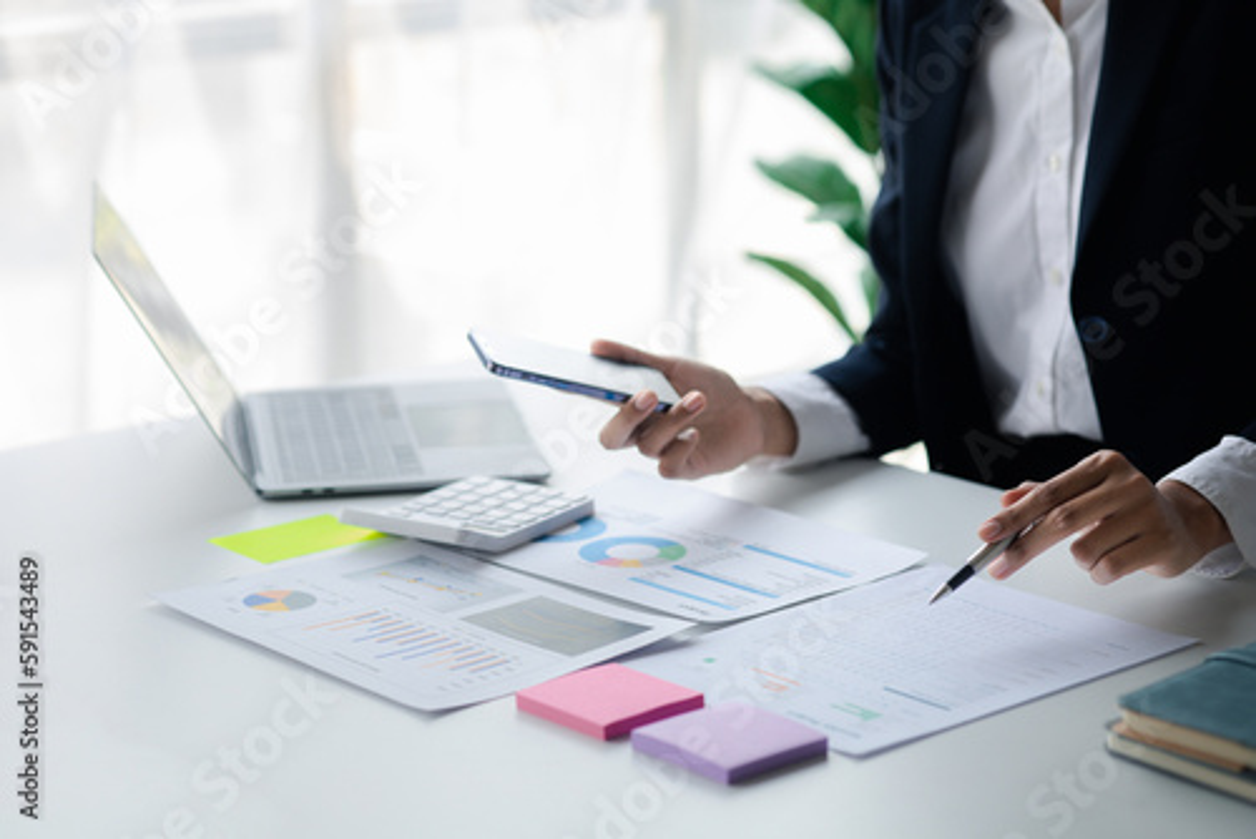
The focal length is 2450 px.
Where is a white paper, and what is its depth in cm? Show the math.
Position in the image: (908, 656)
Opposite edges: (636, 666), (1189, 641)
Apparent span = sqrt((1189 - 636)**2 + (666 - 641)**2) = 554 px
Physical span ~ 28.3 cm
Distance from the camera = focal length * physical span / apparent span = 2450 * 28.3 / 554 = 125.2 cm
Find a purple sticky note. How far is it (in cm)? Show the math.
Position in the image: (729, 742)
Opposite edges: (634, 739), (827, 742)
Apparent span = sqrt((827 - 634)**2 + (742 - 739)**2) = 193 px
Physical span ~ 9.1 cm
Distance from the camera = focal length * physical span / apparent span = 2450 * 9.1 / 193 = 115.5 cm
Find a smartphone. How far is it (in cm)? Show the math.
Position in the image: (568, 368)
Opposite edges: (471, 342), (679, 395)
Apparent span = sqrt((679 - 471)**2 + (395 - 342)**2) = 215 px
Physical span ~ 12.9 cm
Distance from the camera = focal length * physical span / apparent span = 2450 * 12.9 / 215 = 147.0 cm
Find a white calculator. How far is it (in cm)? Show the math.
Position in the image: (478, 513)
Opposite edges: (340, 518), (591, 508)
Apparent span = sqrt((591 - 340)**2 + (518 - 508)**2) = 251 px
Physical span ~ 14.8 cm
Distance from the camera = focal length * physical span / apparent span = 2450 * 14.8 / 251 = 144.5 cm
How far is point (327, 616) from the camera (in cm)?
131.7
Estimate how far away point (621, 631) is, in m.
1.29
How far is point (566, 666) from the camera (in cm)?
124.6
